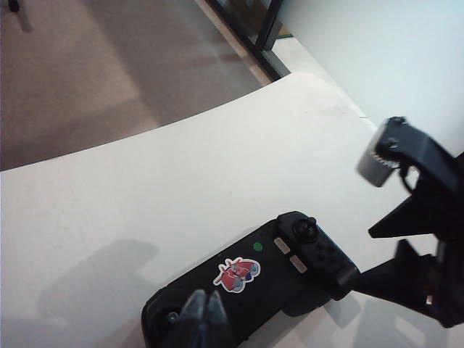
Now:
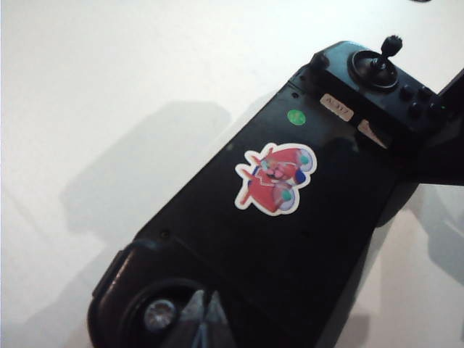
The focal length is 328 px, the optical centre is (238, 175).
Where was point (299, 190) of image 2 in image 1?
[246, 283]
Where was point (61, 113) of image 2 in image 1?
[151, 221]
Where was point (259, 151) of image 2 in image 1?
[232, 260]
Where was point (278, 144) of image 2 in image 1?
[243, 258]
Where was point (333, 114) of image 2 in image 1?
[278, 249]
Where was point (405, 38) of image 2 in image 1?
[358, 206]
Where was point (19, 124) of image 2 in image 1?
[133, 223]
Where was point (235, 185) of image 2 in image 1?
[216, 273]
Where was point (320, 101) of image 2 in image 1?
[274, 240]
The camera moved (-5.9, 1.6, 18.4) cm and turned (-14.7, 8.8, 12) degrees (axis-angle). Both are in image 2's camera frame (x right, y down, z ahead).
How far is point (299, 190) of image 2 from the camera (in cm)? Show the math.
Match in image 1: (246, 283)
Lens distortion: small
Corrected for the turn = (246, 283) rotated by (14.7, -8.8, -12) degrees = (209, 197)
Disparity in x = 209 - 299 = -90 px
Pixels from centre = 209 - 238 = -29 px
Depth = (focal length × move right - pixels from centre × move ahead) / disparity = (328 × (-5.9) - (-29) × 18.4) / (-90) = (-1935.2 - (-533.6)) / (-90) = -1401.6 / (-90) = 15.6 cm
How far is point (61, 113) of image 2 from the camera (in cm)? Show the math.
Match in image 1: (151, 221)
Lens distortion: small
Corrected for the turn = (151, 221) rotated by (14.7, -8.8, -12) degrees = (99, 160)
Disparity in y = 160 - 113 = 47 px
Pixels from centre = 160 - 175 = -15 px
Depth = (focal length × move down - pixels from centre × move ahead) / disparity = (328 × 1.6 - (-15) × 18.4) / 47 = (524.8 - (-276)) / 47 = 800.8 / 47 = 17.0 cm
